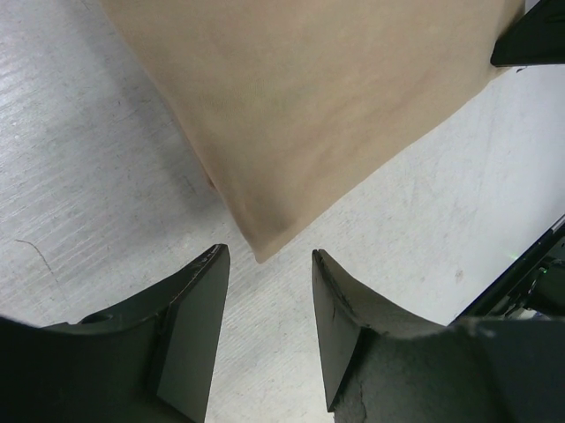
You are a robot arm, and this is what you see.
(1) I'm trying to figure out if the spot at pixel (x=280, y=137) or the spot at pixel (x=301, y=271) is closer to the camera. Which?
Solution: The spot at pixel (x=280, y=137).
(2) I'm wondering how far the spot at pixel (x=280, y=137) is from the spot at pixel (x=81, y=107).
Solution: 8.8 cm.
(3) The spot at pixel (x=463, y=213) and the spot at pixel (x=81, y=107): which of them is farther from the lens?
Solution: The spot at pixel (x=463, y=213).
